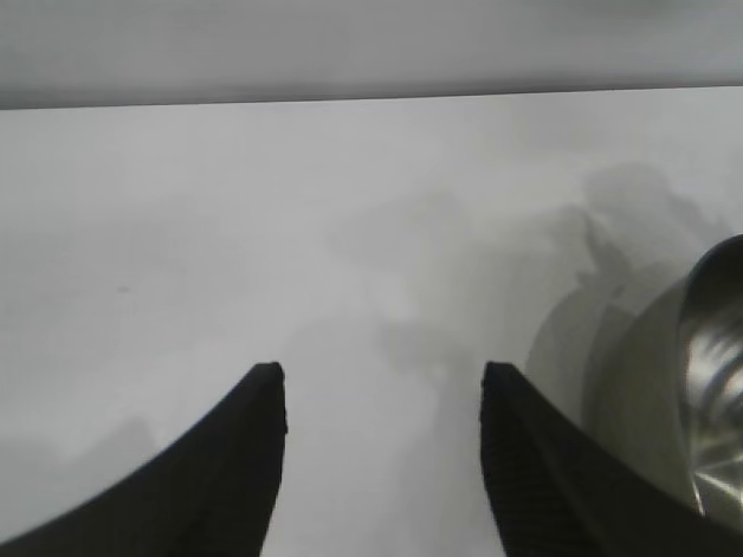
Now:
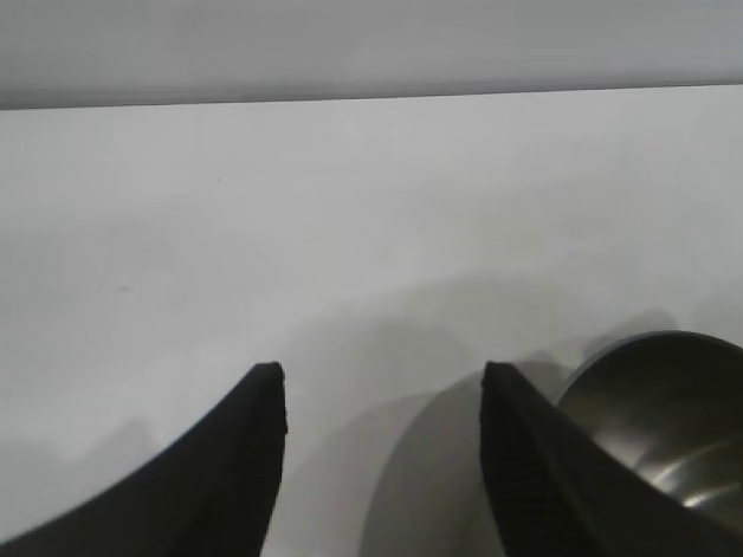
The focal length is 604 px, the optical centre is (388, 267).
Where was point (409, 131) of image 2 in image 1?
[407, 130]
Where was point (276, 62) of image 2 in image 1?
[273, 62]
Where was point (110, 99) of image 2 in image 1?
[108, 101]
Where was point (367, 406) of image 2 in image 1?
[367, 403]
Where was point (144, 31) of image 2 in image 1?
[142, 31]
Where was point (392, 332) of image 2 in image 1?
[392, 330]
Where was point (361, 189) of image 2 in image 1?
[359, 188]
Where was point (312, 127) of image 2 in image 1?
[310, 126]
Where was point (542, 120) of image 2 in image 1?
[539, 118]
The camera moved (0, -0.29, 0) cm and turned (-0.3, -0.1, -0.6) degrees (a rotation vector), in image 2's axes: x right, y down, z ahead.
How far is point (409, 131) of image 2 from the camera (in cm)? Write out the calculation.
In image 1: (407, 130)
Lens distortion: small
Without the rotation = (407, 130) rotated by (0.3, 0.1, 0.6) degrees = (410, 127)
Disparity in y = 127 − 131 = -4 px, too small to triangulate
Depth ≈ 38.3 cm
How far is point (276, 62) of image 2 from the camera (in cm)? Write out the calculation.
In image 1: (273, 62)
Lens distortion: small
Without the rotation = (273, 62) rotated by (0.3, 0.1, 0.6) degrees = (276, 57)
Disparity in y = 57 − 62 = -5 px, too small to triangulate
Depth ≈ 35.1 cm
